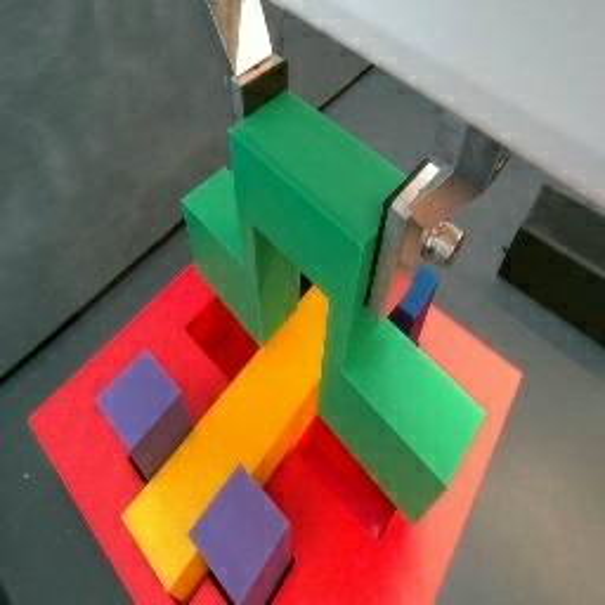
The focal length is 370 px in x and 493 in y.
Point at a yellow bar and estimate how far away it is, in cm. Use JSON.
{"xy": [268, 407], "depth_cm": 20.5}
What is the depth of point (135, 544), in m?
0.195
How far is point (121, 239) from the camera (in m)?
0.352
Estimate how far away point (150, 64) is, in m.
0.367
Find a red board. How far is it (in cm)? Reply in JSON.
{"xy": [336, 558], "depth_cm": 19.4}
